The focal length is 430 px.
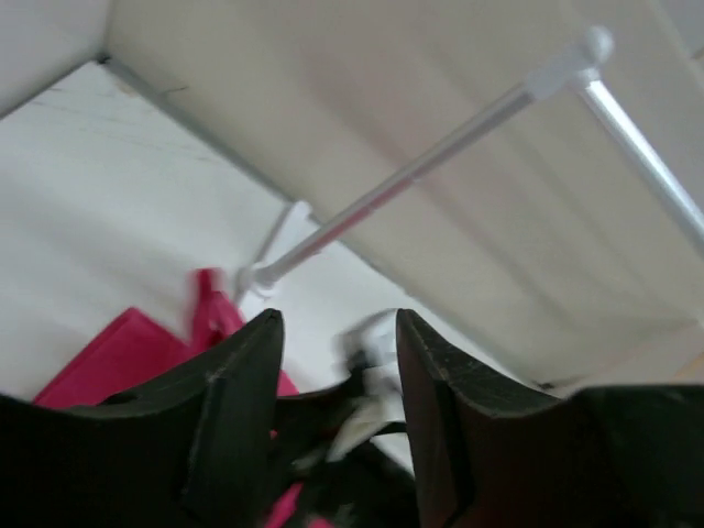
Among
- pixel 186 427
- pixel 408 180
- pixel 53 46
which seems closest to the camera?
pixel 186 427

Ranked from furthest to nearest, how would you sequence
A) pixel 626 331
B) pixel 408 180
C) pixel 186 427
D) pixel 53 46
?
1. pixel 626 331
2. pixel 53 46
3. pixel 408 180
4. pixel 186 427

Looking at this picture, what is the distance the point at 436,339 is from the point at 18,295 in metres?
0.499

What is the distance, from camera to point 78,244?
0.502 meters

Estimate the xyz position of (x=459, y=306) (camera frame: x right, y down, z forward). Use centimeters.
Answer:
(22.1, 7.7, 91.4)

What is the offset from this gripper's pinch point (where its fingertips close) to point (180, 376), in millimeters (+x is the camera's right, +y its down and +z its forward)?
(-30, 5, -62)

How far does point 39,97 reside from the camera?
54.4 cm

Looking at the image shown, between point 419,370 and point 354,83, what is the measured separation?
0.586 m

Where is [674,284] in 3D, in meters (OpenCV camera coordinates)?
(0.572, 0.025, 0.762)

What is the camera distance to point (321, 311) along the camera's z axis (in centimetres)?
70.1

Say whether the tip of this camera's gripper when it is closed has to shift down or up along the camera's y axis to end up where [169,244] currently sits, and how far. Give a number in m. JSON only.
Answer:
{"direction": "up", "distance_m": 0.050}

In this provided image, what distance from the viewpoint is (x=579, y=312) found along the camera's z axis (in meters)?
0.864

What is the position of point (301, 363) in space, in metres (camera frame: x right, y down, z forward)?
(-0.078, 0.137, 0.635)

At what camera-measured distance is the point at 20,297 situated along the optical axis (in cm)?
44.4

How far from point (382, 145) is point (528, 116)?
213 mm

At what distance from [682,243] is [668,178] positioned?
394 millimetres

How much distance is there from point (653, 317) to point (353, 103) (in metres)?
0.709

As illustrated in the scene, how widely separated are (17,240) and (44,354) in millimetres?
132

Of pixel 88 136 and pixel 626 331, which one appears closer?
pixel 88 136

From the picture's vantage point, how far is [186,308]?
553mm

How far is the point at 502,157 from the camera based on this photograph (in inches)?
25.35

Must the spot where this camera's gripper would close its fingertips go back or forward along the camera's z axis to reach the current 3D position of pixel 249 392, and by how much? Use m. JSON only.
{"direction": "back", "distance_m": 0.046}

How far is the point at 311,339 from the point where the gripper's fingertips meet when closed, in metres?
0.527

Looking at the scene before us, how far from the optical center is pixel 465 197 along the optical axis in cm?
71.1

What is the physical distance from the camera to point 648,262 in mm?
735

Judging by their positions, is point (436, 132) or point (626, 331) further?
point (626, 331)
